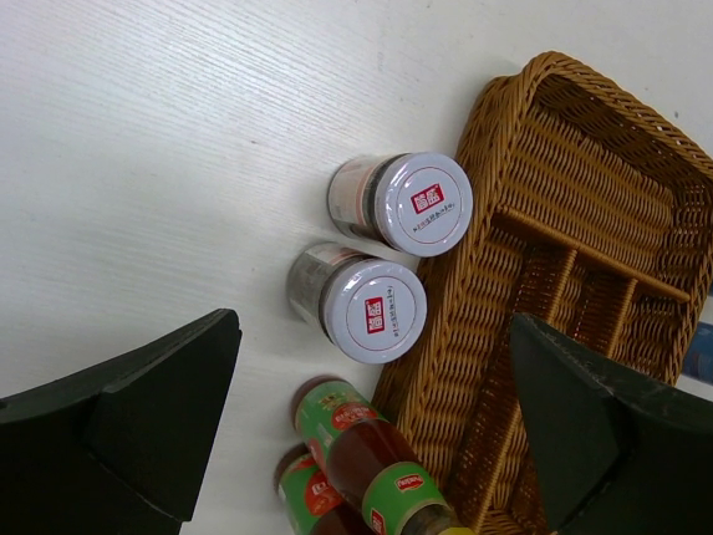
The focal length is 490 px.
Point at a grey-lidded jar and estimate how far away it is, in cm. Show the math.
Location: (407, 202)
Edge pixels: (400, 154), (400, 250)
Size in the image = 250 - 154 = 96 px
True size: about 5.4 cm
Depth = focal length * true size / size in the image = 490 * 5.4 / 96 = 27.6 cm
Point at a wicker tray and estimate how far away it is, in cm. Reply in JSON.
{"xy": [601, 217], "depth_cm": 47.4}
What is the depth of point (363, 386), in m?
0.393
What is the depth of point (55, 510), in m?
0.071
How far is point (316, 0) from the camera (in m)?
0.328
